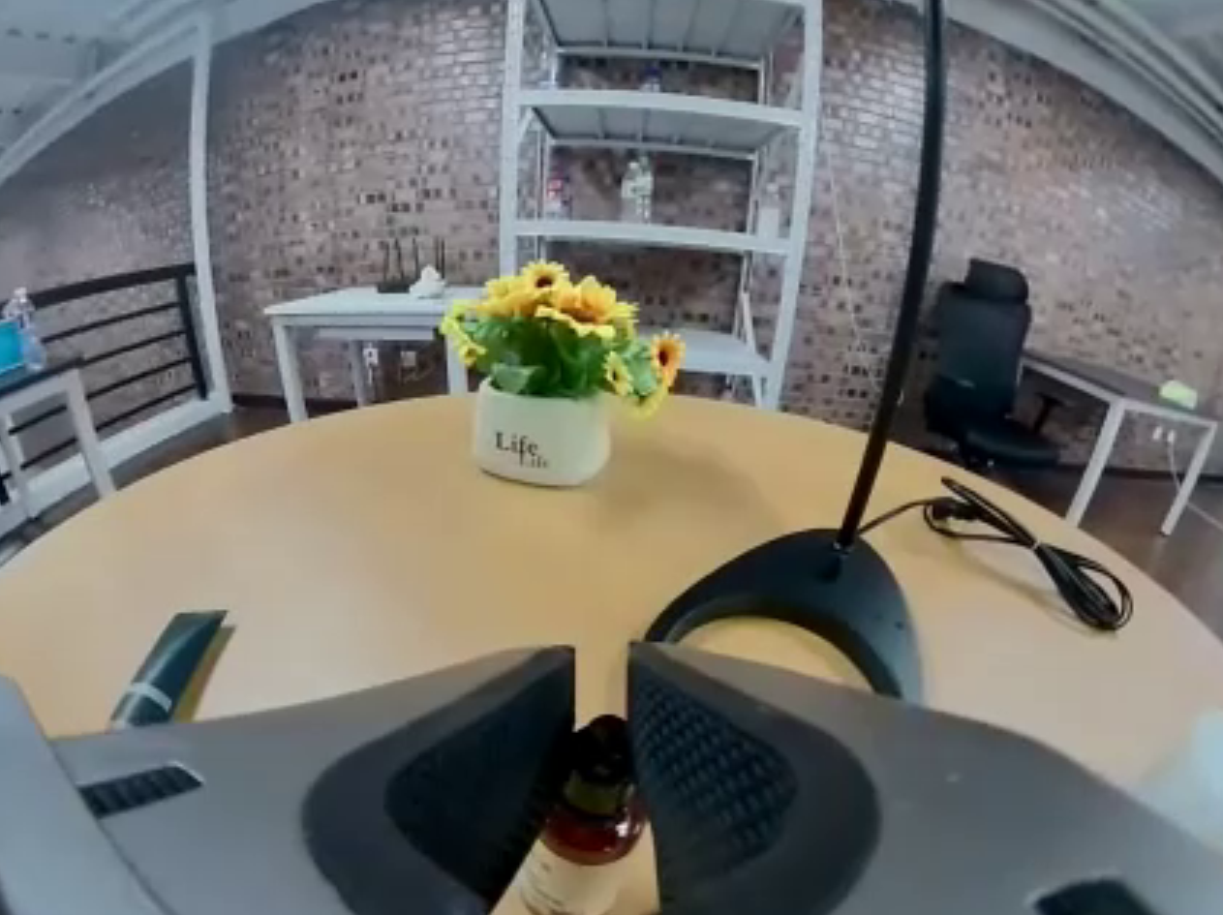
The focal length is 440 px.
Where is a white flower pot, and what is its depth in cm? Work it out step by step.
Position in the image: (541, 442)
Endpoints: (476, 428), (608, 445)
Size in the image = √((608 - 476)² + (445 - 428)²) = 133 px
Physical size ≈ 11.8 cm
Depth = focal length · physical size / size in the image = 440 · 11.8 / 133 = 39.0 cm
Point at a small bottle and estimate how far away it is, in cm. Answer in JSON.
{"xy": [594, 829], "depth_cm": 9.4}
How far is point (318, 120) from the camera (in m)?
1.832
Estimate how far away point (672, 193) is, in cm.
187.0
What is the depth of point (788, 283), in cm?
139.0
